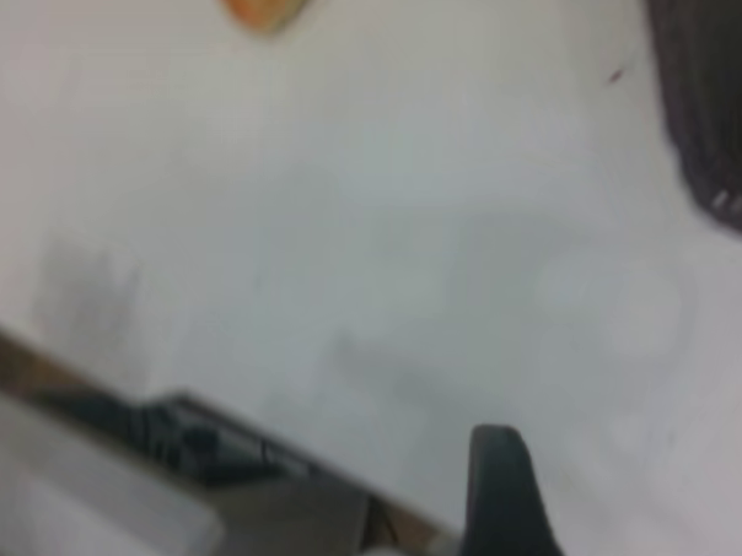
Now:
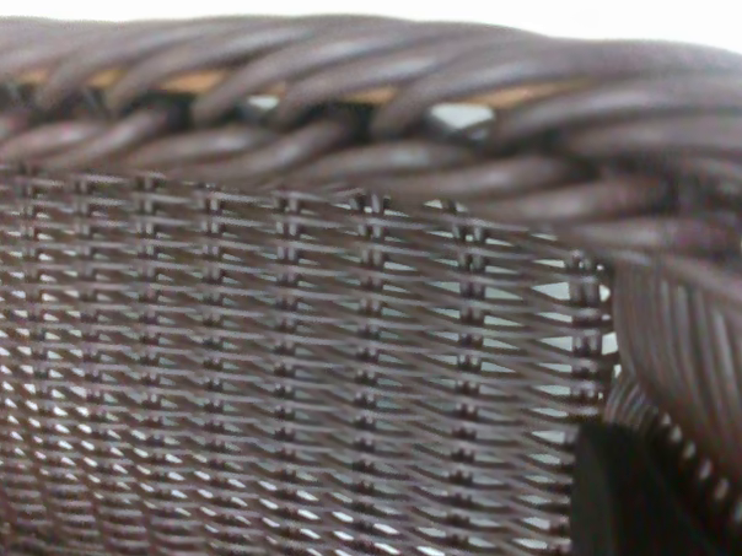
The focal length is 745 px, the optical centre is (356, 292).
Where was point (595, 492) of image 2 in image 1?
on the gripper
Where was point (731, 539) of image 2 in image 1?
on the gripper
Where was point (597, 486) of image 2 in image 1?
on the gripper
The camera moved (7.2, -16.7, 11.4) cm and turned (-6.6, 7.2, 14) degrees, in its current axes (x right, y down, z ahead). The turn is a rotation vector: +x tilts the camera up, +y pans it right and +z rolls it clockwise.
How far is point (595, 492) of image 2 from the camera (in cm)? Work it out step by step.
Same point in image 1: it moves with the camera, so can't triangulate
Depth ≈ 10.4 cm
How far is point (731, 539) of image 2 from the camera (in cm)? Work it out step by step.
Same point in image 1: it moves with the camera, so can't triangulate
Depth ≈ 11.0 cm
